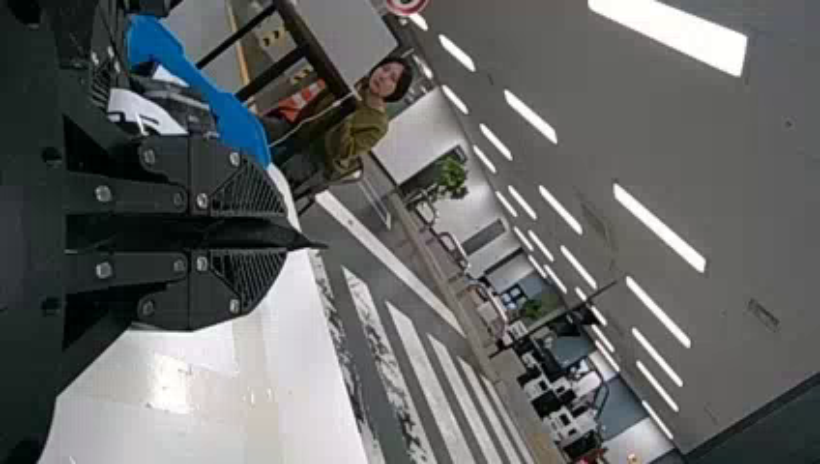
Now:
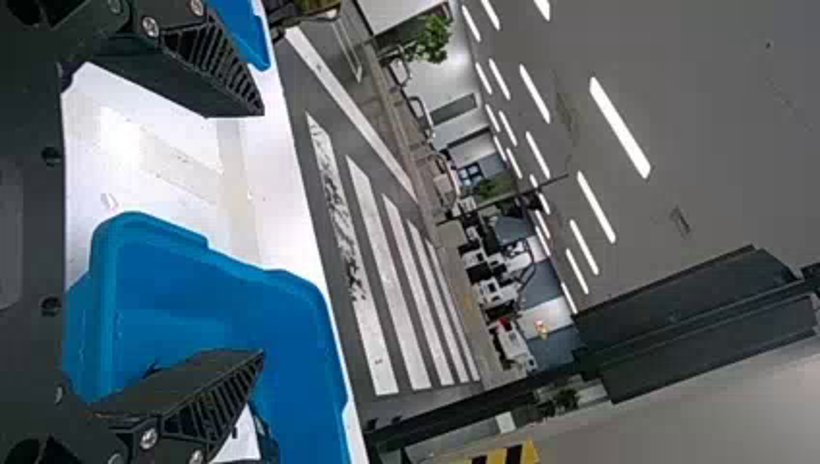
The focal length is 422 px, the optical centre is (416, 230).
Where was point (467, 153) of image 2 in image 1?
[505, 277]
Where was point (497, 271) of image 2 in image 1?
[566, 399]
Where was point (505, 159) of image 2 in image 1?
[545, 276]
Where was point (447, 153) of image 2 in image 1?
[486, 280]
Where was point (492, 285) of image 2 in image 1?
[564, 416]
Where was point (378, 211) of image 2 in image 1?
[426, 354]
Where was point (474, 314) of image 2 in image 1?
[552, 455]
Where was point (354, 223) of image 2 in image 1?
[403, 371]
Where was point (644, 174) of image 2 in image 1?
[701, 269]
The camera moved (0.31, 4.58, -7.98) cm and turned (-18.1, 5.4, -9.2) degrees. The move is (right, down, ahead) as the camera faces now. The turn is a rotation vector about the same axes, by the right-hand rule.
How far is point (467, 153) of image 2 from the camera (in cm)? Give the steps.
In image 1: (505, 277)
Lens distortion: small
Corrected for the turn = (505, 277) rotated by (18.1, -5.4, 9.2) degrees = (467, 154)
Shift in y = 154 − 153 = 1 px, too small to triangulate
Estimated depth ≈ 812.4 cm
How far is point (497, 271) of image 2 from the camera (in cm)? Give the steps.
In image 1: (566, 399)
Lens distortion: small
Corrected for the turn = (566, 399) rotated by (18.1, -5.4, 9.2) degrees = (497, 272)
Shift in y = 272 − 271 = 1 px, too small to triangulate
Estimated depth ≈ 932.6 cm
